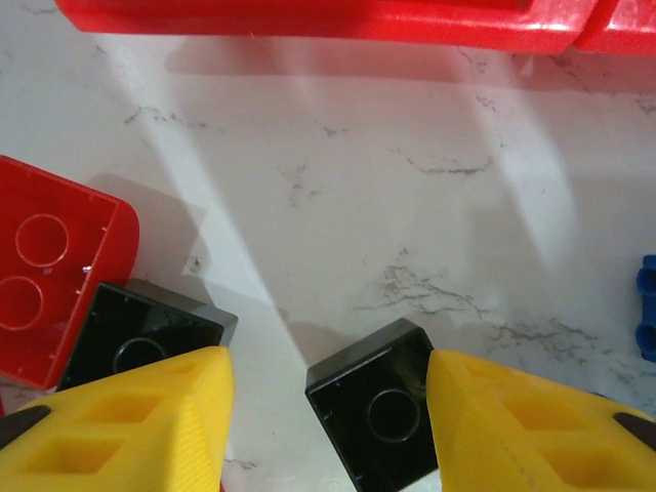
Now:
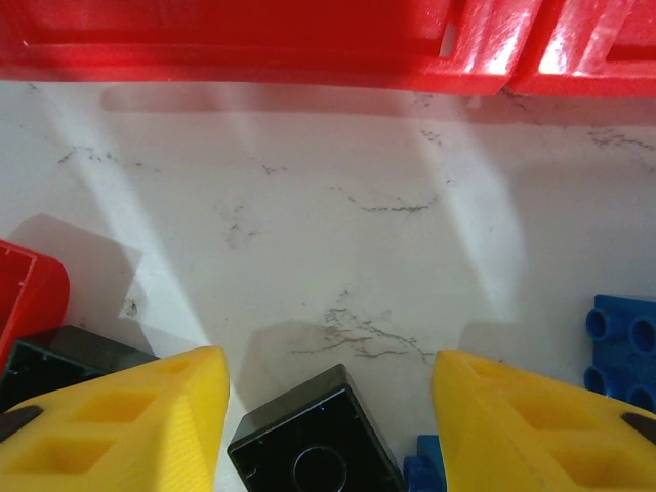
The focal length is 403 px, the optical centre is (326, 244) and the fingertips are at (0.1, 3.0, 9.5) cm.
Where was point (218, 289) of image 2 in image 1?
[280, 247]
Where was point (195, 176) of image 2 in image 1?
[258, 137]
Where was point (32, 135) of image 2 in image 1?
[99, 95]
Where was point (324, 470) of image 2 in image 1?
[398, 413]
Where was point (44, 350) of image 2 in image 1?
[126, 292]
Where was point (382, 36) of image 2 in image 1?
out of view
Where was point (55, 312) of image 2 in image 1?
[128, 261]
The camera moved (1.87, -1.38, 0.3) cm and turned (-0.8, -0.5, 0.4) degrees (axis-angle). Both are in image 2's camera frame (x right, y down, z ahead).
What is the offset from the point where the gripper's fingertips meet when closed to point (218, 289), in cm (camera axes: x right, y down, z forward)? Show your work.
In image 1: (280, 247)
Lens distortion: small
With the camera's turn undone = (280, 247) rotated by (0.8, 0.5, -0.4) degrees = (284, 242)
Parallax in x = 284 − 218 = 66 px
Pixels from centre = 284 − 326 = -42 px
Depth = (focal length × move right − pixels from centre × move ahead) / parallax = (403 × 1.87 − (-42) × 0.3) / 66 = (753.61 − (-12.6)) / 66 = 766.21 / 66 = 11.6 cm
Right of the camera = (x − centre x) × depth / focal length = (218 − 326) × 11.6 / 403 = -3.1 cm
Down from the camera = (y − centre y) × depth / focal length = (289 − 244) × 11.6 / 403 = 1.3 cm
From the fingertips = (right, down, depth) − fingertips = (-3.1, 1.3, 11.6) − (0.1, 3.0, 9.5) = (-3.2, -1.7, 2.1) cm
Would the fingertips close on that exact spot? no
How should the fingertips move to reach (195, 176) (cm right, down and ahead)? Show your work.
In image 1: (258, 137)
Lens distortion: small
With the camera's turn undone = (258, 137) rotated by (0.8, 0.5, -0.4) degrees = (261, 132)
Parallax in x = 261 − 195 = 66 px
Pixels from centre = 261 − 326 = -65 px
Depth = (focal length × move right − pixels from centre × move ahead) / parallax = (403 × 1.87 − (-65) × 0.3) / 66 = (753.61 − (-19.5)) / 66 = 773.11 / 66 = 11.7 cm
Right of the camera = (x − centre x) × depth / focal length = (195 − 326) × 11.7 / 403 = -3.8 cm
Down from the camera = (y − centre y) × depth / focal length = (176 − 244) × 11.7 / 403 = -2.0 cm
From the fingertips = (right, down, depth) − fingertips = (-3.8, -2.0, 11.7) − (0.1, 3.0, 9.5) = (-3.9, -5.0, 2.2) cm
Would the fingertips close on that exact spot? no
